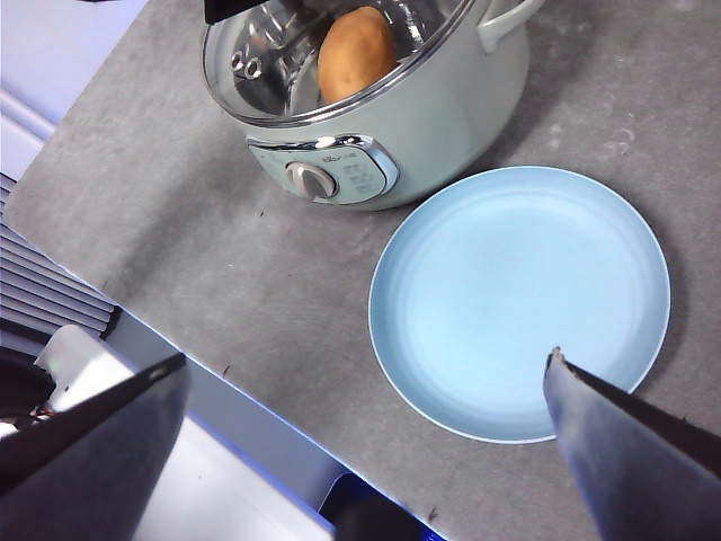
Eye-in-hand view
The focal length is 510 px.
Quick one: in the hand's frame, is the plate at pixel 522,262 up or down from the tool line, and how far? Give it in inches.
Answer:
2.3 in down
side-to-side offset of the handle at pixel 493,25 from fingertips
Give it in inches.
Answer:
3.1 in right
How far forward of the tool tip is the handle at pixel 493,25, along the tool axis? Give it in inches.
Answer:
9.5 in
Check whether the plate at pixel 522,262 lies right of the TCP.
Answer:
yes
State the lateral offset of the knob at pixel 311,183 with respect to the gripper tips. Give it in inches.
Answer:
1.7 in left
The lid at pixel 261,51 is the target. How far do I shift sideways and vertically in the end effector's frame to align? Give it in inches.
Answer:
3.8 in left, then 3.5 in up
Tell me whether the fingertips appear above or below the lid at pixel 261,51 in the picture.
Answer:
below
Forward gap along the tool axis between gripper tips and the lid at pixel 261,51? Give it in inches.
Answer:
15.3 in
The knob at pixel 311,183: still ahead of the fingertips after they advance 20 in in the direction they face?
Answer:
no
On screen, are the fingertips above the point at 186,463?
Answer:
yes
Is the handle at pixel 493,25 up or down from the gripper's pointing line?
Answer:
up
